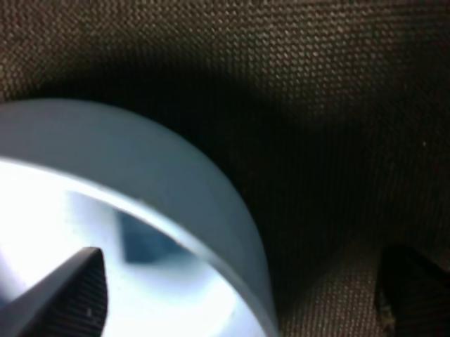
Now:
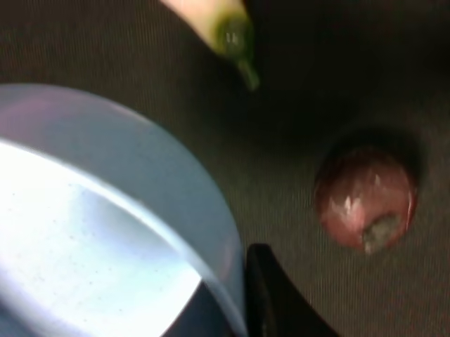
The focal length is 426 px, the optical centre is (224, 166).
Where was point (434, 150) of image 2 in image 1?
out of view
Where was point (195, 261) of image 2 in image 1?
moved
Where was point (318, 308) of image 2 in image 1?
out of view
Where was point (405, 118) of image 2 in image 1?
out of view
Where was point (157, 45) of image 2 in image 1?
out of view
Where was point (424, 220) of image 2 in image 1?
out of view
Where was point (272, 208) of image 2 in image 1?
out of view
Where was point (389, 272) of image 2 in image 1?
out of view
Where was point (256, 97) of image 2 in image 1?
out of view
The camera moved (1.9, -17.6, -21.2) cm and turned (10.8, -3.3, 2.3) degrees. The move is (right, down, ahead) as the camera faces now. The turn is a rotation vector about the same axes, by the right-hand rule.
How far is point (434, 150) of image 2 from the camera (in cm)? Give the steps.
In image 1: out of view, so can't triangulate
Estimated depth ~ 26.7 cm
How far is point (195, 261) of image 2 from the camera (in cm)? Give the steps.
In image 1: it moved, so can't triangulate
Estimated depth ~ 8.5 cm
